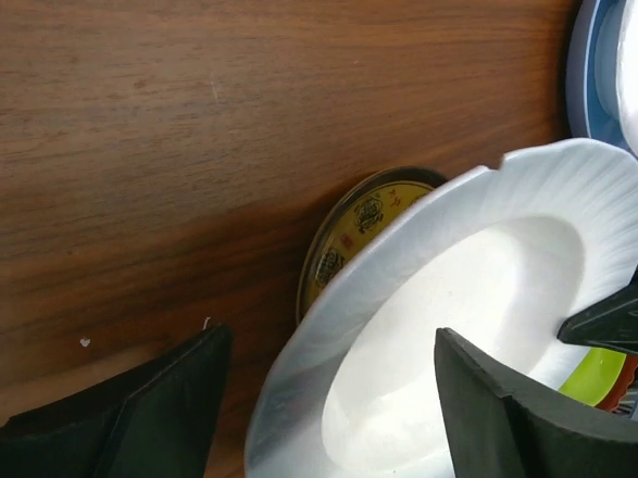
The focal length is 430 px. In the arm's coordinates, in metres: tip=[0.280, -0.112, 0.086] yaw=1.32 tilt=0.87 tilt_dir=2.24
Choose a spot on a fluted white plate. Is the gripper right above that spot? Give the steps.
Fluted white plate: pixel (511, 249)
Spot straight below the gripper: (244, 289)
Error right in the image ≈ 0.095 m
Error up in the image ≈ 0.022 m
Image right, in the arm's axes = (cos(yaw), sin(yaw)) = (cos(1.32), sin(1.32)) = (0.248, 0.969)
Image up, in the arm's axes = (-sin(yaw), cos(yaw)) = (-0.969, 0.248)
Move = error right × image right + error up × image up = 0.095 × (0.248, 0.969) + 0.022 × (-0.969, 0.248) = (0.002, 0.098) m
New position = tip + move = (0.280, -0.112) + (0.002, 0.098) = (0.282, -0.014) m
Distance to move = √(0.002² + 0.098²) = 0.098 m
Lined up (within 0.02 m)? 0.098 ≥ 0.02, so no
